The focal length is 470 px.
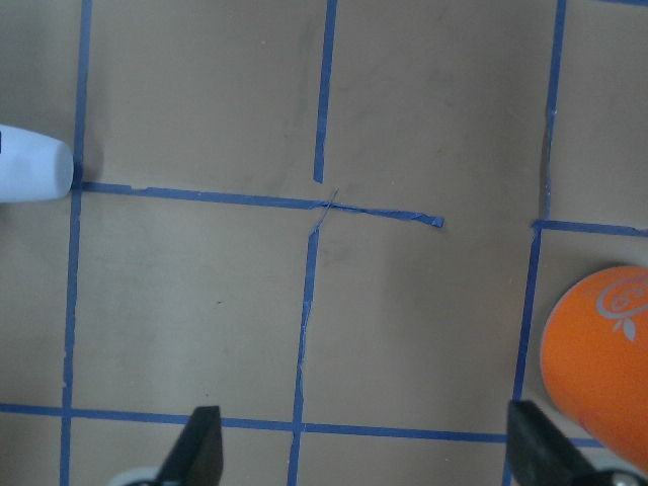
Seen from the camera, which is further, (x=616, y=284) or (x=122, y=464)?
(x=122, y=464)

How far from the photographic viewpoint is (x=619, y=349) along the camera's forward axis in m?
0.387

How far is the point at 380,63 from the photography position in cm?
48.1

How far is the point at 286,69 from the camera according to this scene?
18.83 inches

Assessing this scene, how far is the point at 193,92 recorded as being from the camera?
47.6cm

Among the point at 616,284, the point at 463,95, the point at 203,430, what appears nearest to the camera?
the point at 203,430

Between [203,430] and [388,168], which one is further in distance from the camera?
[388,168]

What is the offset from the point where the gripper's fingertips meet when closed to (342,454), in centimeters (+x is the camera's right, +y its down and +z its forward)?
(0.7, 17.0, 35.1)

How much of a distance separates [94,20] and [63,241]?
0.224 m

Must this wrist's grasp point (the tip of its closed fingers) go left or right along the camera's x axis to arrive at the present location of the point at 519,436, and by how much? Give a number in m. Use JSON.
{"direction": "right", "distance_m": 0.044}

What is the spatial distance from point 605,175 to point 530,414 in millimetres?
456

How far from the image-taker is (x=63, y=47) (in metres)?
0.468

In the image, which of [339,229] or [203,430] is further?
[339,229]

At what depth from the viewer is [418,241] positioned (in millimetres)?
498

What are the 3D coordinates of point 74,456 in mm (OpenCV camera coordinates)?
(-268, 226, 500)

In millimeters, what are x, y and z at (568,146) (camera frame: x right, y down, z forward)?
(257, -104, 496)

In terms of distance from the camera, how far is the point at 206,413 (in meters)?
0.138

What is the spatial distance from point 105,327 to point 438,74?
435 millimetres

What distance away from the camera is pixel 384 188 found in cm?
49.2

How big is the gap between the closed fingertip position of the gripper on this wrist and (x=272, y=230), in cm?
34.4

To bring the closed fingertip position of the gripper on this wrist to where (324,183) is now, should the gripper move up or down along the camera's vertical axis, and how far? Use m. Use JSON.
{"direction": "up", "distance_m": 0.121}

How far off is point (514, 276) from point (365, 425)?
22.8 cm

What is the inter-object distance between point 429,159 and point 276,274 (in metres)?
0.200

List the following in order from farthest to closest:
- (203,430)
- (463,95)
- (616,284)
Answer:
(463,95) → (616,284) → (203,430)

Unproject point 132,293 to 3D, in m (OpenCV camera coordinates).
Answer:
(-0.201, 0.050, 0.489)

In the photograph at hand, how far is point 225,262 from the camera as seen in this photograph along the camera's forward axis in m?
0.491

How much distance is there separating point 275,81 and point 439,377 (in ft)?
1.172
